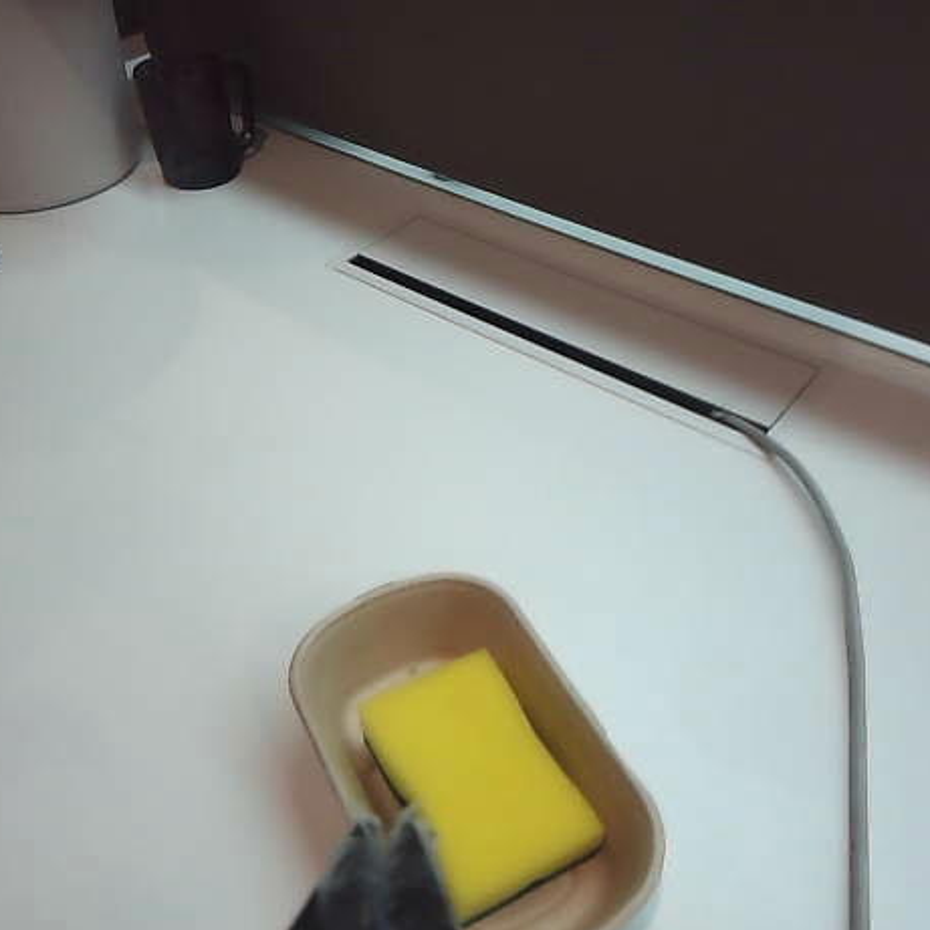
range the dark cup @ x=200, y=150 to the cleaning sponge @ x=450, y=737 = 63 centimeters
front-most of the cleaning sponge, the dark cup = The cleaning sponge
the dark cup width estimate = 9 centimeters
